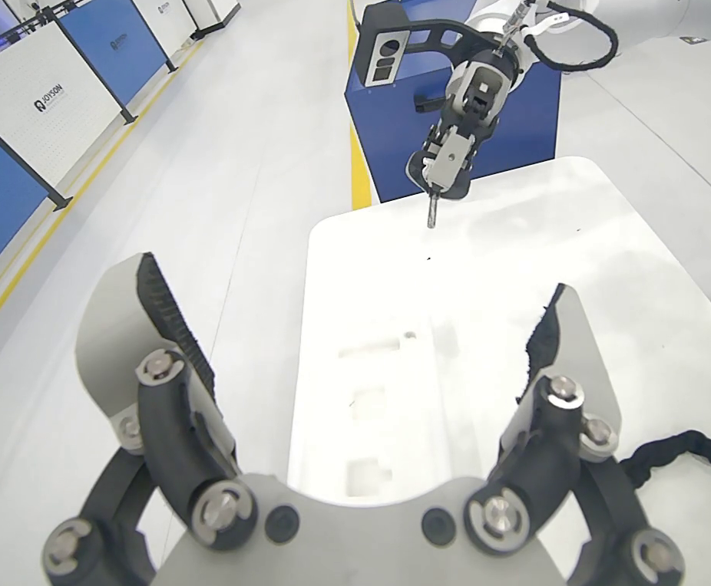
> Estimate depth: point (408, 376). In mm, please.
Depth: 506 mm.
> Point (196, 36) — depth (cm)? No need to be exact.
Close to 517 cm.
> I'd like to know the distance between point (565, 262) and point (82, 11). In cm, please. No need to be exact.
Around 486 cm.
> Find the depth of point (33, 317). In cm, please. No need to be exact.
The camera is 206 cm from point (33, 317).
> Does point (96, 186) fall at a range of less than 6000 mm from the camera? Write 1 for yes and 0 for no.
1
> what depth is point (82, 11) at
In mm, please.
About 3253 mm from the camera.
